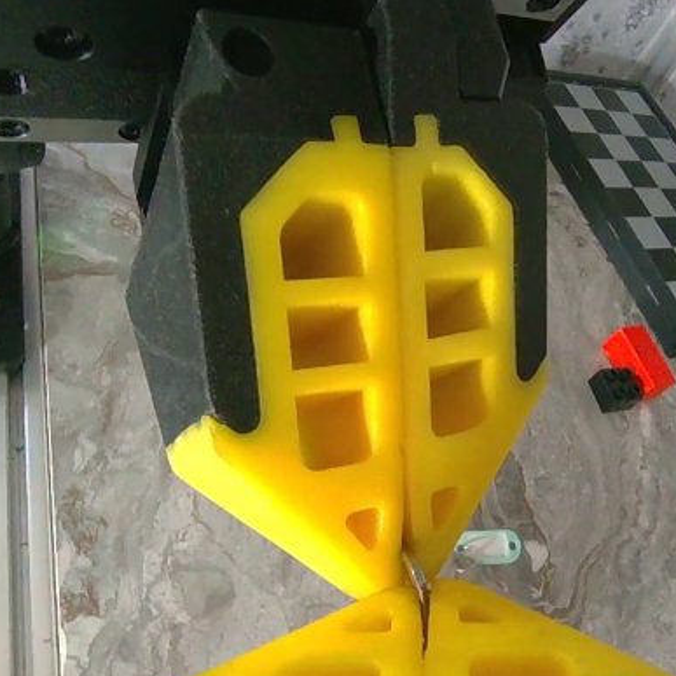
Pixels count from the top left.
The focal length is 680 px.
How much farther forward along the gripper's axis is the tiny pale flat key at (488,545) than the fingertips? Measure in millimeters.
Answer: 286 mm along the approach axis.
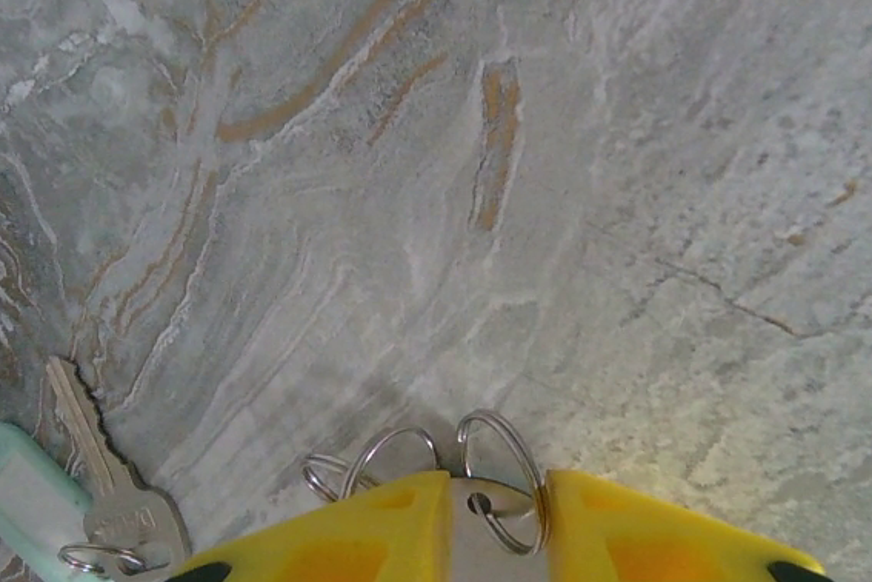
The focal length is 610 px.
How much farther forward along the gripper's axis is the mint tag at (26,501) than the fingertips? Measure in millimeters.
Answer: 32 mm along the approach axis.
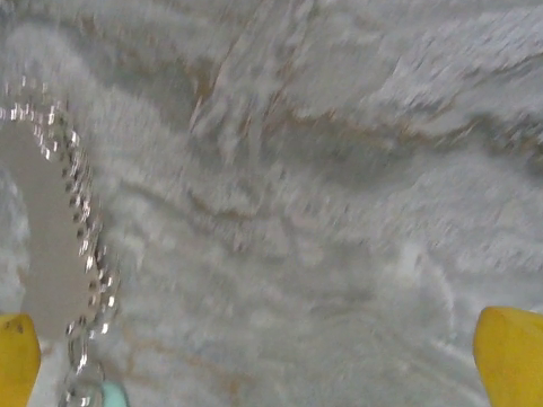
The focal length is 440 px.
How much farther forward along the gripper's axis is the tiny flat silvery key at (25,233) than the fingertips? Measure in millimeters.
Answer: 140 mm along the approach axis.
